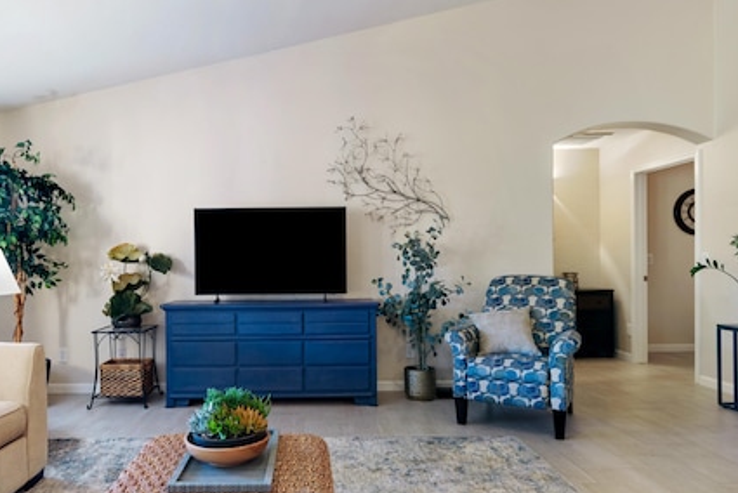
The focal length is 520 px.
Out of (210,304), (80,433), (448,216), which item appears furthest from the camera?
(448,216)

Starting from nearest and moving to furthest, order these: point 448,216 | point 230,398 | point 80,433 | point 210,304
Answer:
point 230,398 < point 80,433 < point 210,304 < point 448,216

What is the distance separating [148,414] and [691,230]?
6.14 m

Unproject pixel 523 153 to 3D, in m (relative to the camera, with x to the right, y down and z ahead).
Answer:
(1.23, -0.76, 4.52)

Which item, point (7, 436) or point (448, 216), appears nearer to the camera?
point (7, 436)

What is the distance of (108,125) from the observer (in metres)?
4.09

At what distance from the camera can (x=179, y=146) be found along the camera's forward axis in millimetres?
4156

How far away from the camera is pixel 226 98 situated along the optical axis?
13.8ft

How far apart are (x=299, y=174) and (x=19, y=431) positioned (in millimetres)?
2745

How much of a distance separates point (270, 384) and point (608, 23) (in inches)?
156

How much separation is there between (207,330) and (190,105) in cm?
188

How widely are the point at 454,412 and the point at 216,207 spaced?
2.41 m

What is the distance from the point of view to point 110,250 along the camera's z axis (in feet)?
12.9

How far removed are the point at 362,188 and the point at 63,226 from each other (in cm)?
241

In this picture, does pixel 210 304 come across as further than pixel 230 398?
Yes

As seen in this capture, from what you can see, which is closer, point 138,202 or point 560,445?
point 560,445

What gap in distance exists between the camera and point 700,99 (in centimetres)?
467

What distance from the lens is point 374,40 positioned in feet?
14.4

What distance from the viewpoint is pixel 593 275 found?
652 centimetres

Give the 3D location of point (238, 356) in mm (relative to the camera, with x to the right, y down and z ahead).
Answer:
(-974, 820, 3753)

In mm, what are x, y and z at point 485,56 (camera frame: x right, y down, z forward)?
(922, -1557, 4493)

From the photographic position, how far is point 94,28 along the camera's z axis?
307 cm

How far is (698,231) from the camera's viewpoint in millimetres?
4827
